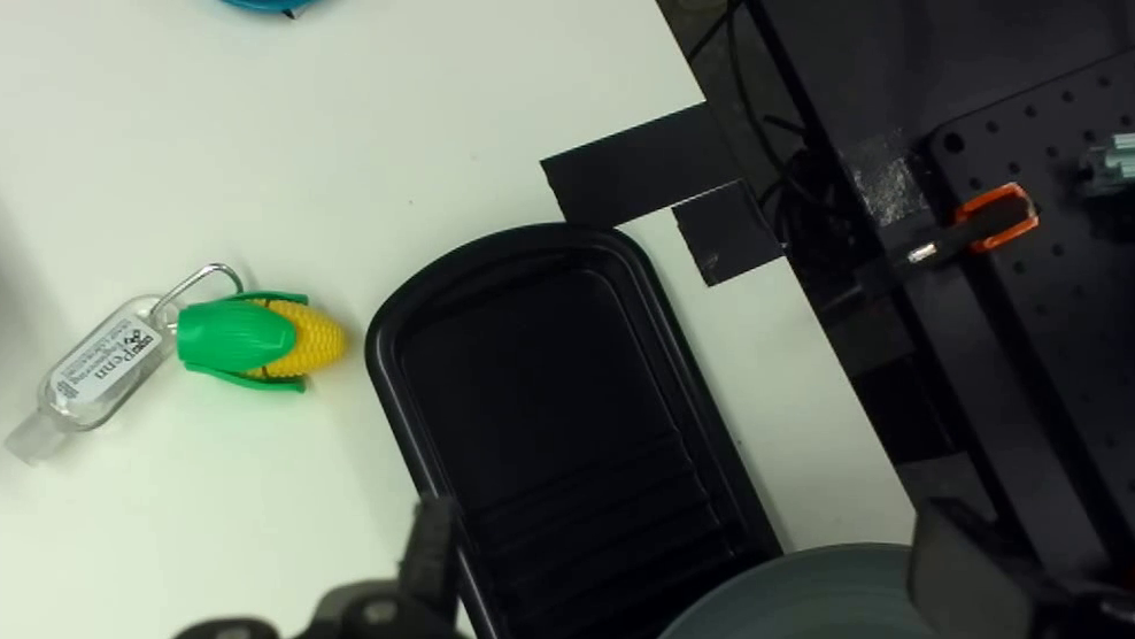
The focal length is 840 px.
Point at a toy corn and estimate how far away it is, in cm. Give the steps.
Pixel: (254, 340)
Endpoints: (177, 335), (345, 345)
Size in the image = sqrt((345 - 177)^2 + (345 - 335)^2) = 168 px
True size ≈ 7.5 cm
Depth = focal length * true size / size in the image = 840 * 7.5 / 168 = 37.5 cm
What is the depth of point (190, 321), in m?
0.388
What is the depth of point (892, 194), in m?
0.453
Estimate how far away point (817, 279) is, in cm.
46.3
